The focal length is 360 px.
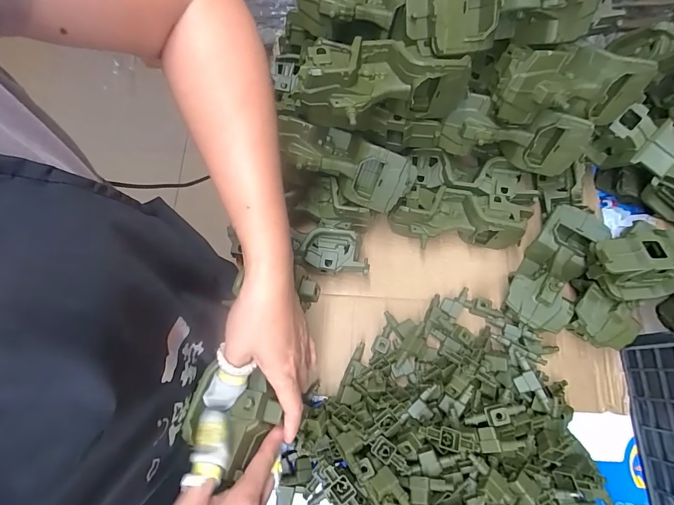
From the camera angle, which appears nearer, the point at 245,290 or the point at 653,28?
the point at 245,290

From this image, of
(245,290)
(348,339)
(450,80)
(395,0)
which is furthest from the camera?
(348,339)

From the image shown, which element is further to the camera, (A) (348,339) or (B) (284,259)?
(A) (348,339)

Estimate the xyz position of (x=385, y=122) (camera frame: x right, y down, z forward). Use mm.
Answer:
(58, -155, 434)

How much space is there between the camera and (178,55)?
232 millimetres

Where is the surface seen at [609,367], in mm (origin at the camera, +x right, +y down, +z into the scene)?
(354, 149, 473)

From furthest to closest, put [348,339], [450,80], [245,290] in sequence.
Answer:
1. [348,339]
2. [450,80]
3. [245,290]

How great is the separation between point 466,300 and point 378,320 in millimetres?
123

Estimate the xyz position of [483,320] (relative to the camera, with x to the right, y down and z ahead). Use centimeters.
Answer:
(19.9, 9.3, 49.4)

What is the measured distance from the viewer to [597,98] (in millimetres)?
402

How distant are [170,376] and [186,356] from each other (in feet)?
0.09

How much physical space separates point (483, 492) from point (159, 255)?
37.8cm

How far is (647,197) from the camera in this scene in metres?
0.48

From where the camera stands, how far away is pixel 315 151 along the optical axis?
1.414 feet

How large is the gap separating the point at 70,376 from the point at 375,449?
33.8 cm

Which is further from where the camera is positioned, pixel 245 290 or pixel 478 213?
pixel 478 213

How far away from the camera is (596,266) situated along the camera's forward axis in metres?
0.44

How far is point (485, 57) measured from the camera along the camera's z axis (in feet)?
1.52

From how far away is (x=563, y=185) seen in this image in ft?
1.62

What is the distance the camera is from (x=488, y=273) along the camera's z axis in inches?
20.31

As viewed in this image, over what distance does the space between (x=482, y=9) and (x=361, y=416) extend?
449 mm

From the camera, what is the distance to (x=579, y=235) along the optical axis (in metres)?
0.49

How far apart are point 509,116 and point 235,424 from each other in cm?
41.6
